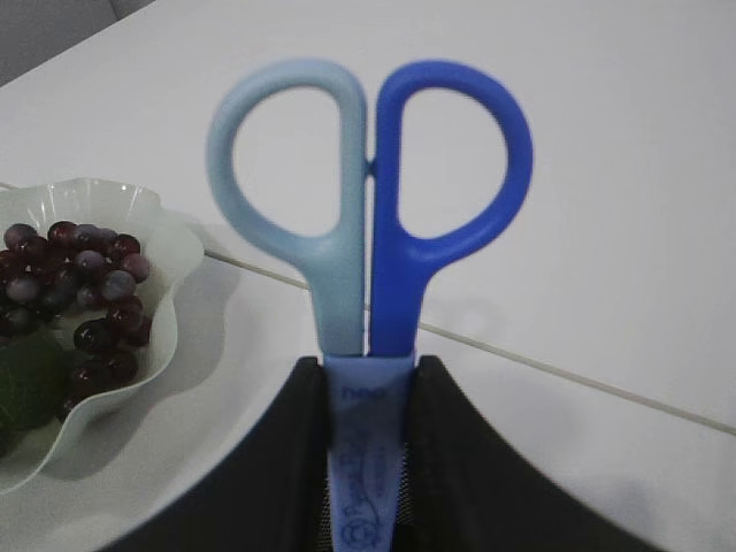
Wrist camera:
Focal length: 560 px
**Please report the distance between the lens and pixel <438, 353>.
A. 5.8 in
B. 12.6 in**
B.

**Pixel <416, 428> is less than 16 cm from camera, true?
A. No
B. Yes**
B.

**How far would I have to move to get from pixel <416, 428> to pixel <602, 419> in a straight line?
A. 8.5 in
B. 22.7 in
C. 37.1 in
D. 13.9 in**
A.

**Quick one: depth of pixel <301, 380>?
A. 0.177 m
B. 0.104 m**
B.

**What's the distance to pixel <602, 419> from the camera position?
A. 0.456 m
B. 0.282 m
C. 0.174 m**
B.

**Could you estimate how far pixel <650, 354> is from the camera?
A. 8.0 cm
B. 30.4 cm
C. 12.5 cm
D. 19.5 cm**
B.

